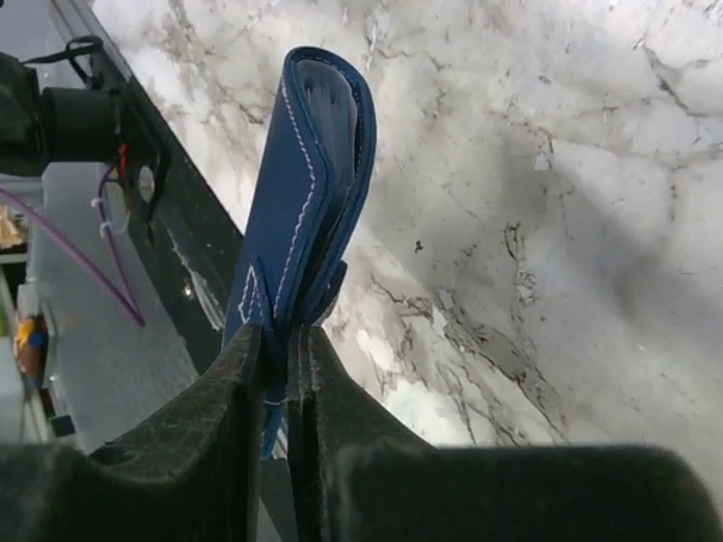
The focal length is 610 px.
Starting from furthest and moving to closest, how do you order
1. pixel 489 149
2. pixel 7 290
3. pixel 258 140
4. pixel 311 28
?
pixel 7 290 > pixel 258 140 > pixel 311 28 > pixel 489 149

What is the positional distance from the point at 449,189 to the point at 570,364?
79 millimetres

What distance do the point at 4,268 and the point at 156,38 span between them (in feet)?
7.840

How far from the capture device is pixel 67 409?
808 mm

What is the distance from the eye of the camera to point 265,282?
141mm

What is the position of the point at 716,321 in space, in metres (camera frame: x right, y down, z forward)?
(0.096, 0.014, 0.173)

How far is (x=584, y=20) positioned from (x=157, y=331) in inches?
16.29

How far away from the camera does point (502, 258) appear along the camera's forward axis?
0.226 meters

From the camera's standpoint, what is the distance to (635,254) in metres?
0.188

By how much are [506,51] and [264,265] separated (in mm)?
127

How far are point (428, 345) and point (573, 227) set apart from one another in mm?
84

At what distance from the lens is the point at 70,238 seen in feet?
2.251

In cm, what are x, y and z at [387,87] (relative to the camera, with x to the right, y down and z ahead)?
(1.1, -7.9, 26.2)

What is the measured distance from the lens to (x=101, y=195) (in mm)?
582

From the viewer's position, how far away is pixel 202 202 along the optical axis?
41.4 centimetres

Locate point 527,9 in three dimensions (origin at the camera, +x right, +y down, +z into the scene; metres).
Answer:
(0.055, -0.088, 0.206)

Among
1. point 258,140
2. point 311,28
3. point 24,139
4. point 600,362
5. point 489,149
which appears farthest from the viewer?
point 24,139

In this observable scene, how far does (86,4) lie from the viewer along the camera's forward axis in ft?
1.895

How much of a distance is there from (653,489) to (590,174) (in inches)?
6.94

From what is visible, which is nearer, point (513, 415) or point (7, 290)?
point (513, 415)

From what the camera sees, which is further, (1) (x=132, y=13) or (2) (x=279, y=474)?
(1) (x=132, y=13)

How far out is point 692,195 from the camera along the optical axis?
6.84 inches
